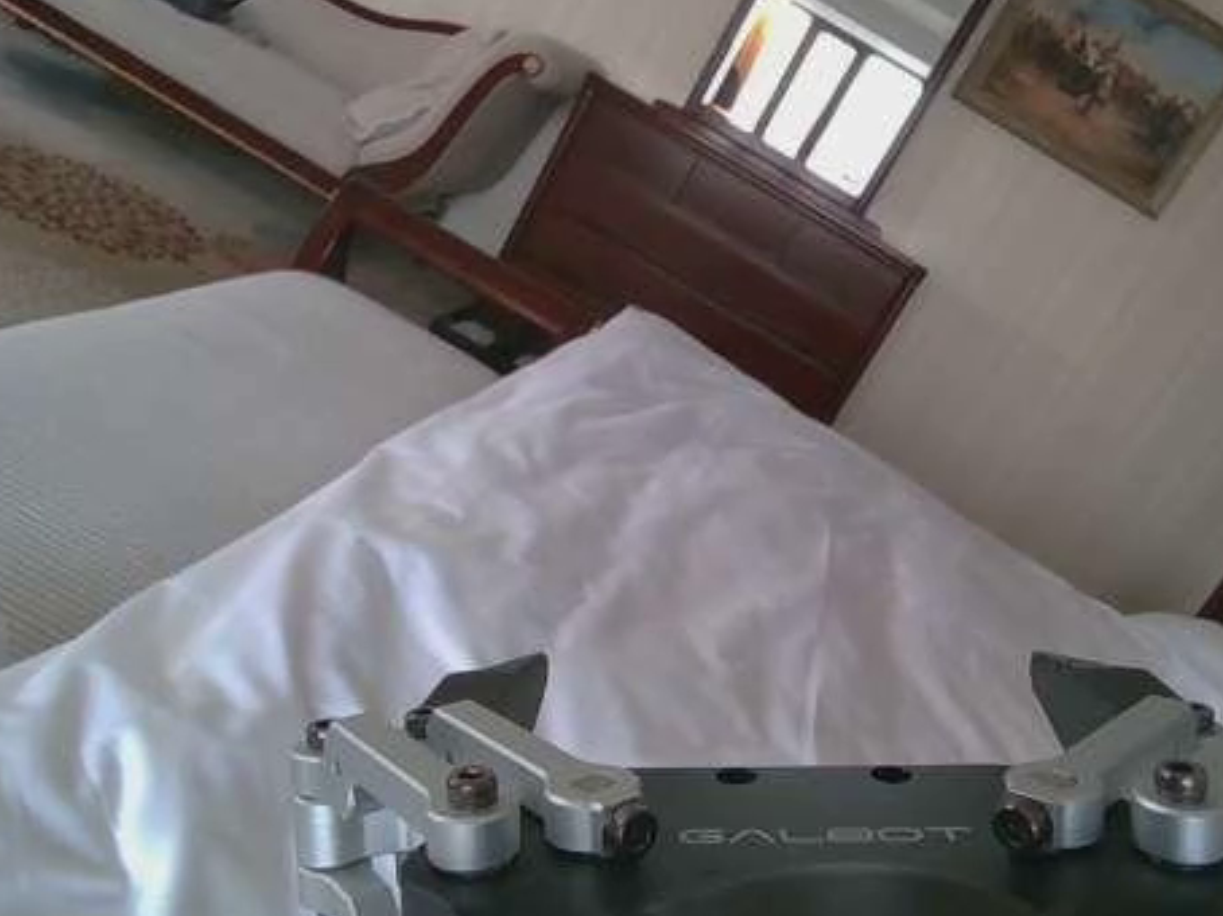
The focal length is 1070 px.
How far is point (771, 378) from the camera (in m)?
3.273
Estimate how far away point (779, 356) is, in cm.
324.3
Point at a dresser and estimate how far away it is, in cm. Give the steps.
Position in the image: (650, 214)
Edges: (547, 162), (885, 335)
Span in pixels = √((885 - 547)² + (335 - 162)²) = 380 px
Real span ≈ 113.3 cm
Distance = focal length · real span / span in pixels = 1070 · 113.3 / 380 = 319.0 cm
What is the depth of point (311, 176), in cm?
292.7
